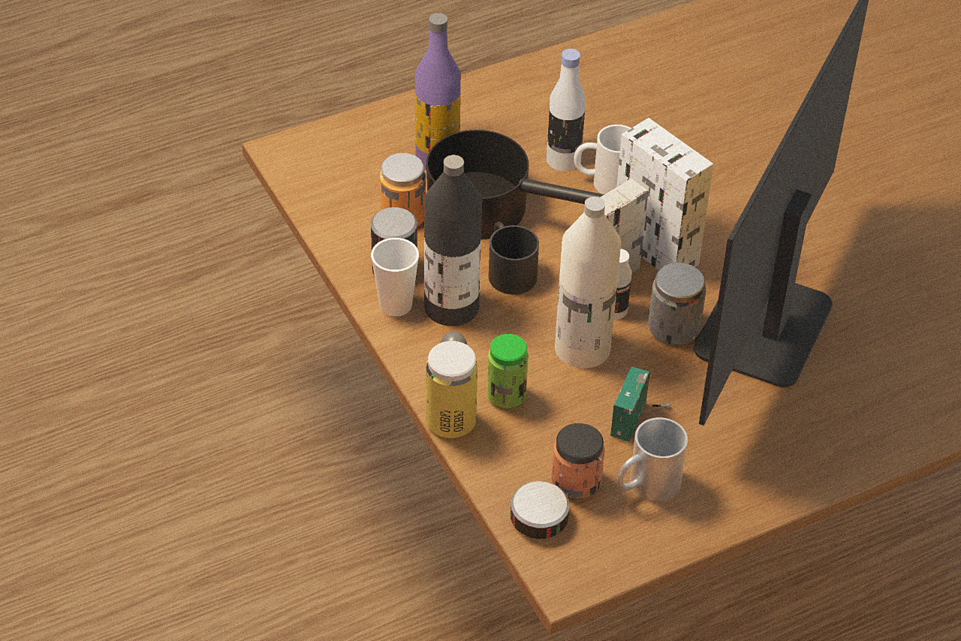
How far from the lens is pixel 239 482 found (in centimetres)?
380.9

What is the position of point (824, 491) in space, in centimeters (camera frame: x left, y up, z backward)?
(-50.9, -25.2, -290.4)

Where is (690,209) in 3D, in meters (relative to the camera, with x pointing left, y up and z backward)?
(-0.331, 0.174, -3.094)

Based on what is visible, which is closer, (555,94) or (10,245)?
(555,94)

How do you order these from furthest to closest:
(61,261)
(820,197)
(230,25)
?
(230,25)
(61,261)
(820,197)

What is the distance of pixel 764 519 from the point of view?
9.403ft

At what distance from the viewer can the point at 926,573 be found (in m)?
3.693

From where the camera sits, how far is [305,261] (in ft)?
13.863

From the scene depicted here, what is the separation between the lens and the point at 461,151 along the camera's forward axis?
3.321 meters

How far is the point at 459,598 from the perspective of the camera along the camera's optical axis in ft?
11.915

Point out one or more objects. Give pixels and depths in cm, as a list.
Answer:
- bottle [587, 288]: 293.2 cm

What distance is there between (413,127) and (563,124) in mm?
295

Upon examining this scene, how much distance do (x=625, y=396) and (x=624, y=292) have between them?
0.753 ft

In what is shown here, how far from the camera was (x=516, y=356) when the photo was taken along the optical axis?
2924 millimetres

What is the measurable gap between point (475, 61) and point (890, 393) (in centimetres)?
192.8

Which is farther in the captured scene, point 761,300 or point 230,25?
point 230,25

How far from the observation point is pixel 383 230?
10.191 ft

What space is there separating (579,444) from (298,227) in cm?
70.6
